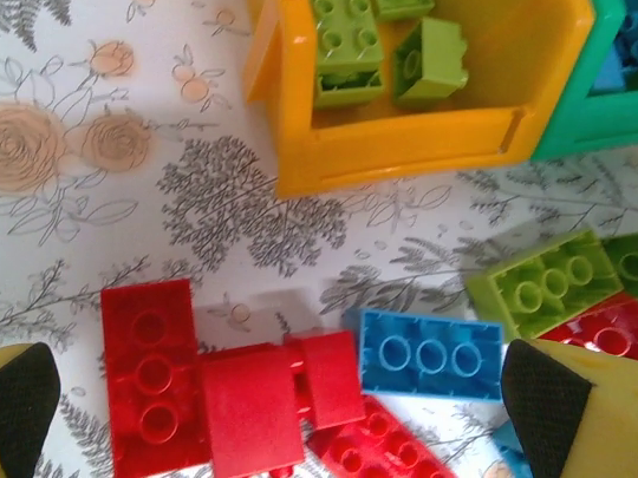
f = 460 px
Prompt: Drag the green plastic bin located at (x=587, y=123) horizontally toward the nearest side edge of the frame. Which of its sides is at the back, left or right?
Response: Left.

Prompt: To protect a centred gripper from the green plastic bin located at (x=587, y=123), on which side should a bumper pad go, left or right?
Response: Right.

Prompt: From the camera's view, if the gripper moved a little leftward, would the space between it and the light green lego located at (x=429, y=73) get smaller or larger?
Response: Larger.

